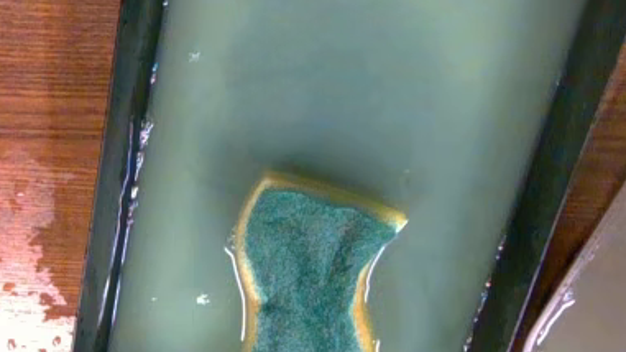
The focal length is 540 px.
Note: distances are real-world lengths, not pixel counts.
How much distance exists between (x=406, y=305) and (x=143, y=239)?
0.134 m

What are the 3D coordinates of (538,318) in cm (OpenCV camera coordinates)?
(11.5, 7.3, 26.4)

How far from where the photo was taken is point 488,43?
24.2cm

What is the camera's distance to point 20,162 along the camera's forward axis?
0.261 m

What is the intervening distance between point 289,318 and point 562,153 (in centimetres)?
14.5

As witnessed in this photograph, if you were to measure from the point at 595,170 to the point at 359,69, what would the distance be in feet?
0.404

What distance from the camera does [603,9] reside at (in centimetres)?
23.6

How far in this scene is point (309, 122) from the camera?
25.1cm

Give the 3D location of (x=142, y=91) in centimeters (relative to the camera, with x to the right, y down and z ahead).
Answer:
(-7.7, -3.8, 24.8)

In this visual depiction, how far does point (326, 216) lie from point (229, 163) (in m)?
0.055

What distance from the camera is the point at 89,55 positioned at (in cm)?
25.2

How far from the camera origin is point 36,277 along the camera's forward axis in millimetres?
271

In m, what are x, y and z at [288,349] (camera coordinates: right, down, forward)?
(-0.011, 0.080, 0.242)

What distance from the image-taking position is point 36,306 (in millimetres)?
274

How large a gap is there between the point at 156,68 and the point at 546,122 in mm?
180

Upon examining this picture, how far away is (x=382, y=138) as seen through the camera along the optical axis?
25.0cm

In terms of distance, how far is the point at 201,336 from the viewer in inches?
10.60

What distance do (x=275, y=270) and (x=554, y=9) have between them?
17.0 cm
